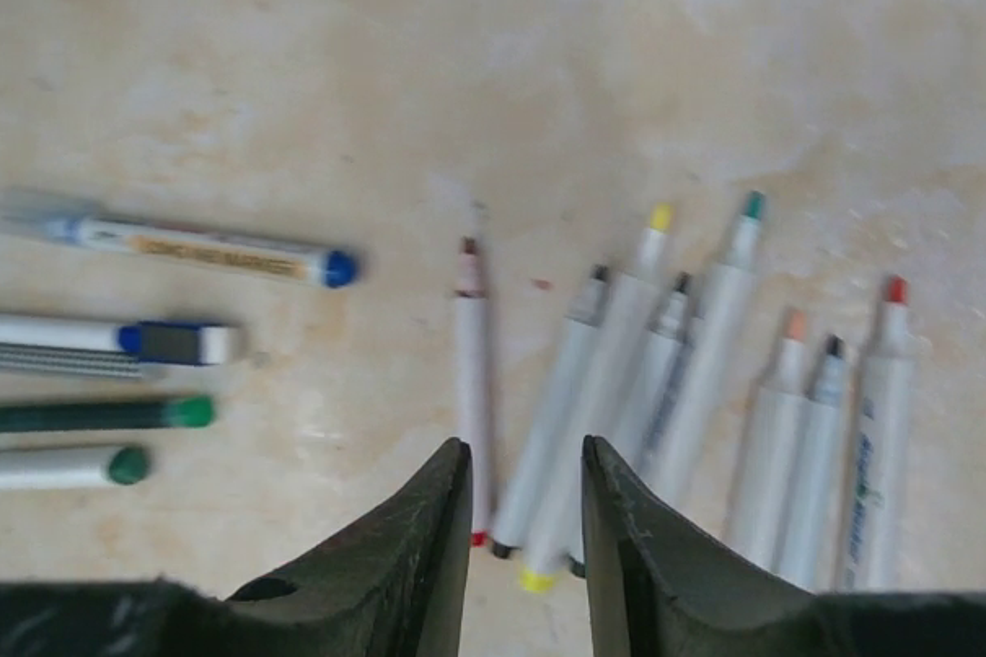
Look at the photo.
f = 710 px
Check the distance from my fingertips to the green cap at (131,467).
15.2 cm
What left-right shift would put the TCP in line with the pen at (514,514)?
left: 0.5 cm
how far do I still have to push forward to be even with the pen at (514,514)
1.3 cm
